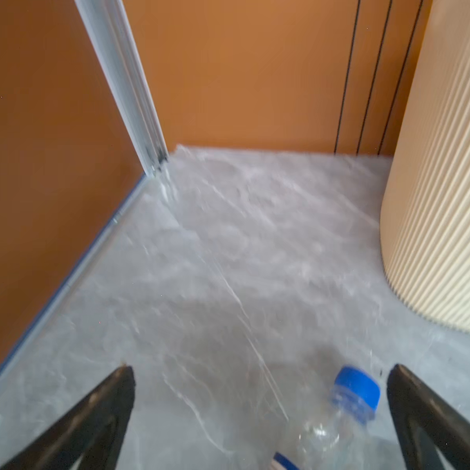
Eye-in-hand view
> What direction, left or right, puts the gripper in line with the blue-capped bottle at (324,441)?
right
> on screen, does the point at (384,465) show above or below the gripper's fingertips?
below
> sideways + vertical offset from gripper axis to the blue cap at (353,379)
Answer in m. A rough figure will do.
right by 0.07 meters; down by 0.08 meters
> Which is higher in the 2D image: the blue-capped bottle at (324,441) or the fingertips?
the fingertips
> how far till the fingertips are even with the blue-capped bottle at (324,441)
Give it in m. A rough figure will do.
around 0.05 meters
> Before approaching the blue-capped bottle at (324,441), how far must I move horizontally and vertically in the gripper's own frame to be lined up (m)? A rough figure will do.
right by 0.05 meters; down by 0.13 meters
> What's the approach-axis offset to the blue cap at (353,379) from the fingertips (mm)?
around 61 millimeters
